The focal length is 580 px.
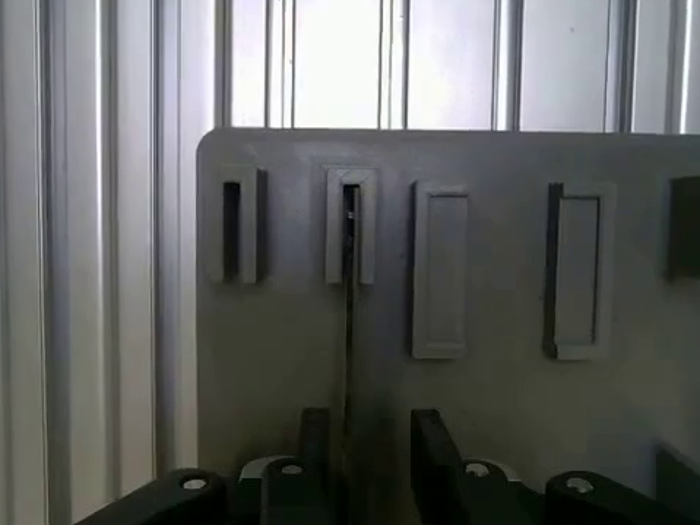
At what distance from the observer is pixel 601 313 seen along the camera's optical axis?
193 millimetres

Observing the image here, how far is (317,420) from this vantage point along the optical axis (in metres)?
0.140

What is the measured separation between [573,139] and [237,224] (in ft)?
0.381

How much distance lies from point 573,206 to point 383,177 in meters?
0.063

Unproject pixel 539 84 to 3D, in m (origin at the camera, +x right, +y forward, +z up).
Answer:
(0.066, 0.201, 0.062)

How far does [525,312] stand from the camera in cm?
19.8

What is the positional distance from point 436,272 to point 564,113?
74 mm

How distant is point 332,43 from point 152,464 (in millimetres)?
163

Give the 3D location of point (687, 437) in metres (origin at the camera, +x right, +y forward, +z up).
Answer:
(0.118, 0.205, -0.061)

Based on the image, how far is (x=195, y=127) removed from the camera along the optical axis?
0.198m

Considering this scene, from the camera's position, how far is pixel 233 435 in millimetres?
198

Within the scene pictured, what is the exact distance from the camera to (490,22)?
7.85 inches

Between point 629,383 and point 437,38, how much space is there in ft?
0.448

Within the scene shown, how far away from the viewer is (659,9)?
7.95 inches

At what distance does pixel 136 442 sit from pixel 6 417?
0.048 m

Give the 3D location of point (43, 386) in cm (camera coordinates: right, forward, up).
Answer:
(-11.1, 20.3, -4.5)

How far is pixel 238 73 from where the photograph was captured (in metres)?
0.198

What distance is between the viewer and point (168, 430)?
0.207m
